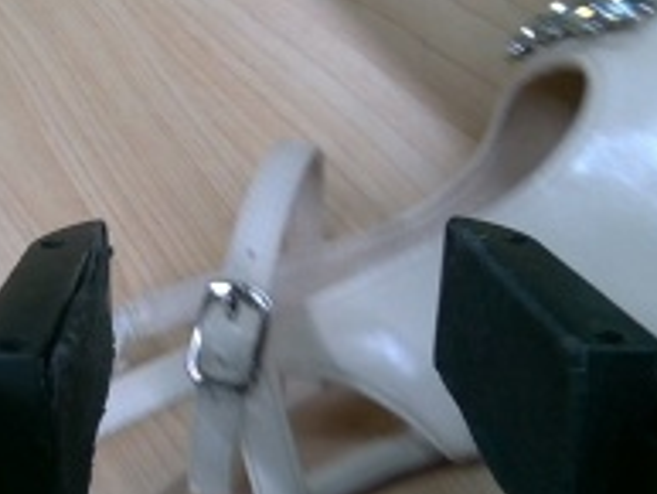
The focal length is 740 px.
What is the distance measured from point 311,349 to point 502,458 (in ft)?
0.17

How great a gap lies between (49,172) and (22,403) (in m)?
0.15

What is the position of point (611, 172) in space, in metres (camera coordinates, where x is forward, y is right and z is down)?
(0.133, 0.047, -0.013)

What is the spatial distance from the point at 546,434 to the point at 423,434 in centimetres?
5.5

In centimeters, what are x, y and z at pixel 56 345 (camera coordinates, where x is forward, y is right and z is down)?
(7.0, -2.7, 1.0)

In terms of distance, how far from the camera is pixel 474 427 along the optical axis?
97 millimetres

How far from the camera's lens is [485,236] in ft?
0.32

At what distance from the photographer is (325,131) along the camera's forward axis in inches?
8.21

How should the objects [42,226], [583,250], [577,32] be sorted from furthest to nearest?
[42,226]
[577,32]
[583,250]

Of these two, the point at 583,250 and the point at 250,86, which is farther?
the point at 250,86

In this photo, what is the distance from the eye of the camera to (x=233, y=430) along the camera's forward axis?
5.06 inches

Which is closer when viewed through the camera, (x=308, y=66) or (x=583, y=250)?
(x=583, y=250)

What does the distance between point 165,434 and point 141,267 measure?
4.5cm

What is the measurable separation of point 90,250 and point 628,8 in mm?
111

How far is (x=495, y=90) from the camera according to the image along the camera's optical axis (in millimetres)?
211

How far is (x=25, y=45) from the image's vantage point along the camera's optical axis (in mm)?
214

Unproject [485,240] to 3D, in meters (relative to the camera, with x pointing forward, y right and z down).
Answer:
(0.096, 0.019, -0.001)

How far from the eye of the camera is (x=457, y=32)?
215 mm

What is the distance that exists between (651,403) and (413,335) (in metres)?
0.06

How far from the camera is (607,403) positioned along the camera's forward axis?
2.93 inches

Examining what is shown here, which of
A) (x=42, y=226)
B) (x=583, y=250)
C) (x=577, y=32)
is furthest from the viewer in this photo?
(x=42, y=226)

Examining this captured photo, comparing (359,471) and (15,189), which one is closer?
(359,471)

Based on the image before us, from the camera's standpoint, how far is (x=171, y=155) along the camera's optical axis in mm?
207
